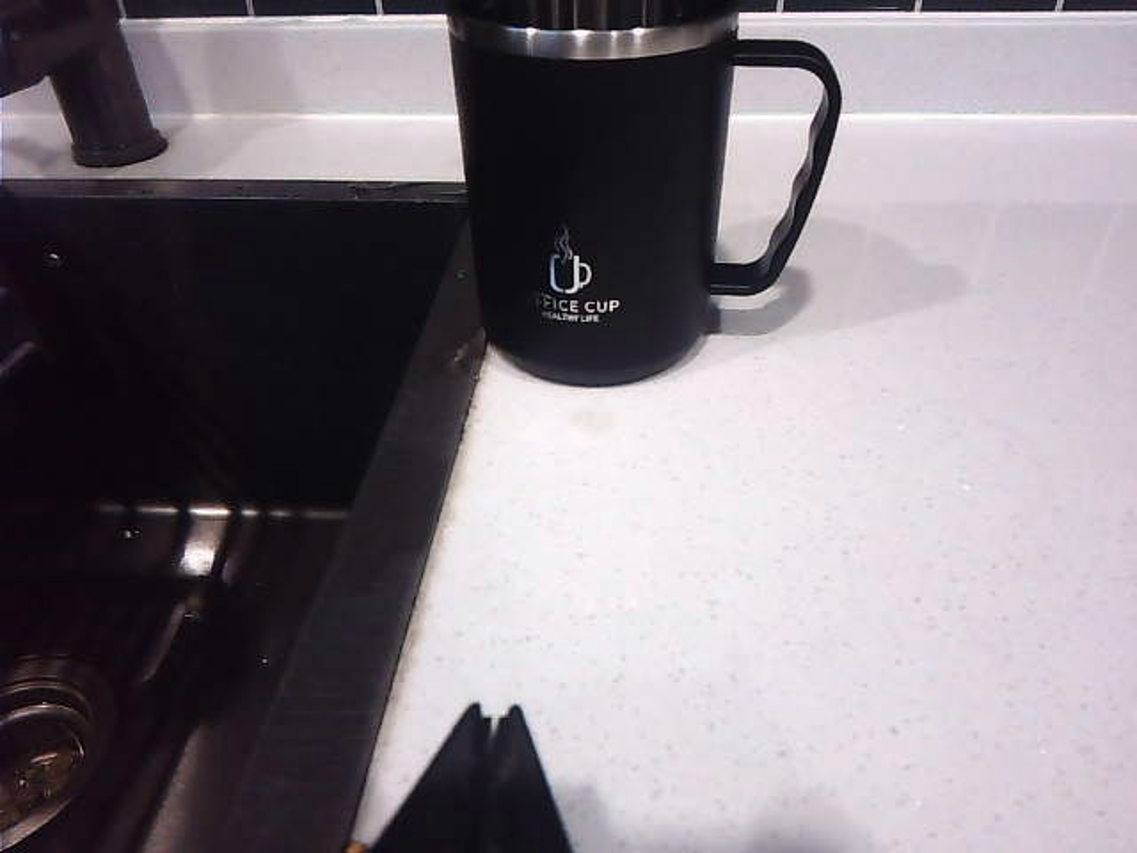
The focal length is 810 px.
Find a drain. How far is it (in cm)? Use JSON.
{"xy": [54, 701], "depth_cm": 42.2}
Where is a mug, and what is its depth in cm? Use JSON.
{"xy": [594, 128], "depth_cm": 21.9}
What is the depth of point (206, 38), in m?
0.481
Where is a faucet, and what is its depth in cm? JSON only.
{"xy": [68, 43], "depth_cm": 39.3}
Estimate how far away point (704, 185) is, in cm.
24.7
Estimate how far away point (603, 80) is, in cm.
21.1
